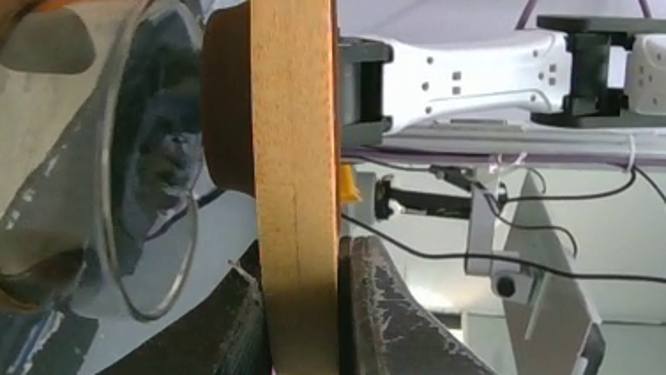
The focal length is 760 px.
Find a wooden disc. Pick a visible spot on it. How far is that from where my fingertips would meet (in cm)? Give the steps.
Where the fingertips would meet: pixel (323, 252), depth ~ 14.8 cm
Wooden disc: pixel (297, 206), depth ~ 11.3 cm
Forward = object depth - fingertip depth = 11.3 - 14.8 = -3.5 cm
Right of the fingertips ~ -0.2 cm
Down from the fingertips ~ -1.3 cm
Total distance = sqrt(forward**2 + right**2 + down**2) = sqrt((-3.5)**2 + (-0.2)**2 + (-1.3)**2) = 3.7 cm
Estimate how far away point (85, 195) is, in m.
0.14
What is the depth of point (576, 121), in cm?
62.0
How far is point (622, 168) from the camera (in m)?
0.85
